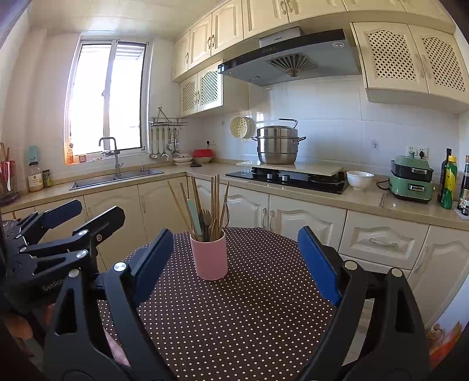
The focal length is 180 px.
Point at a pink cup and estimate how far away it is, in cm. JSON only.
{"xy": [210, 258], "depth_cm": 36.9}
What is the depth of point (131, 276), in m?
0.067
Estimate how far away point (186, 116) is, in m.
1.849
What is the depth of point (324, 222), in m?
0.724
